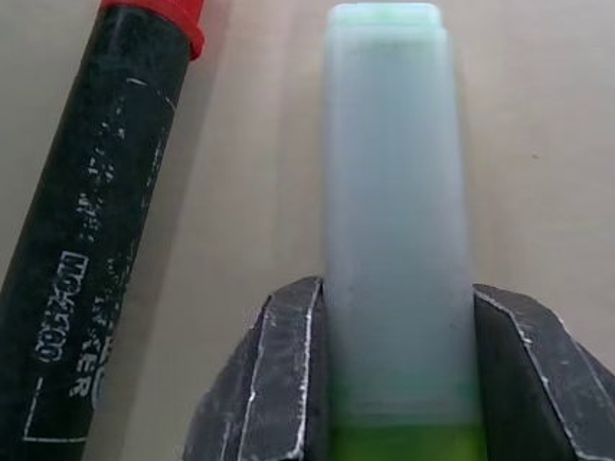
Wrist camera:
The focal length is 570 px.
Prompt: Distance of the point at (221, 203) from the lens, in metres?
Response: around 0.110m

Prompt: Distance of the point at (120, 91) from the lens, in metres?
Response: around 0.100m

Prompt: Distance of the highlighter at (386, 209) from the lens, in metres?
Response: around 0.089m

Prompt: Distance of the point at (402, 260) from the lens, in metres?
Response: around 0.086m

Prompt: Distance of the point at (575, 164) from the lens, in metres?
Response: around 0.110m

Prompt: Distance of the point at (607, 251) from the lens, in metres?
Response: around 0.105m

